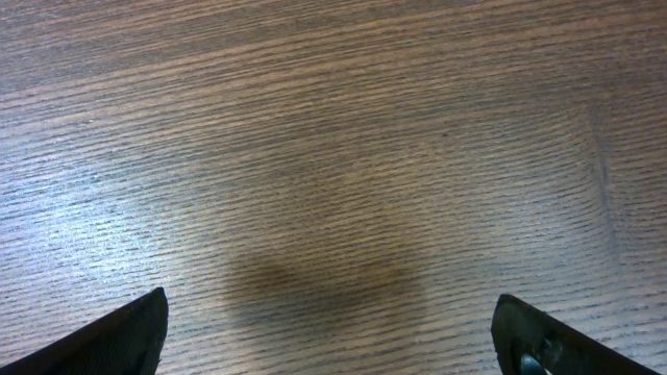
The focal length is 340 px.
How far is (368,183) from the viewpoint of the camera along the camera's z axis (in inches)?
4.84

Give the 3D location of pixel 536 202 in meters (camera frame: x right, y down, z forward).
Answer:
(0.075, 0.006, 0.123)

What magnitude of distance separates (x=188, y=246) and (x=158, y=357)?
0.039 metres

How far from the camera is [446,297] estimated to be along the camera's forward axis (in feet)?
0.396

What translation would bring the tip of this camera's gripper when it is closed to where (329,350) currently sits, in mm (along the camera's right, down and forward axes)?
(0, 23, 25)

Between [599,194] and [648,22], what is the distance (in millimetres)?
68

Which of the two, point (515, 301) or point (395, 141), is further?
point (395, 141)

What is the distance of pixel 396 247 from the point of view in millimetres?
122

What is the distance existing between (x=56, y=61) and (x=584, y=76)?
0.646ft

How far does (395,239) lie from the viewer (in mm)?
122

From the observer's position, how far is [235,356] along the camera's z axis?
11.9cm

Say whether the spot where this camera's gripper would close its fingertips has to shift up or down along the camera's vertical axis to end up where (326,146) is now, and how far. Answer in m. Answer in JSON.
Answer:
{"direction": "up", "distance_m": 0.050}

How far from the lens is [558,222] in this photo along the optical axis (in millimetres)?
122

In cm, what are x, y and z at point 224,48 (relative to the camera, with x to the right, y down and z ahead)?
(-3.9, -5.1, 12.5)

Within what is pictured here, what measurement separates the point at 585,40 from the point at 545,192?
60 millimetres

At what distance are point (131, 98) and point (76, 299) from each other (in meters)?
0.075

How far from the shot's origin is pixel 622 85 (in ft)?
0.410

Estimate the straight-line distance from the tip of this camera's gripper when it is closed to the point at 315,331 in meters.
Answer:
0.031

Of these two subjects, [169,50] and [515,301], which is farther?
[169,50]

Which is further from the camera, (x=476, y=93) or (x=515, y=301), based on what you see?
(x=476, y=93)

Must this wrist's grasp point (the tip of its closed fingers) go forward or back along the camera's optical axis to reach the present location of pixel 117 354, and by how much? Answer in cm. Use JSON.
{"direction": "back", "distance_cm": 2.1}

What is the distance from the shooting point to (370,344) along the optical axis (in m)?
0.120

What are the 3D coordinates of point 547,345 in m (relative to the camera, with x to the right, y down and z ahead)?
(0.047, 0.034, 0.072)

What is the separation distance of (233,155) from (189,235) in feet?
0.109

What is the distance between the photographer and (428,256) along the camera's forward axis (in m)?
0.121
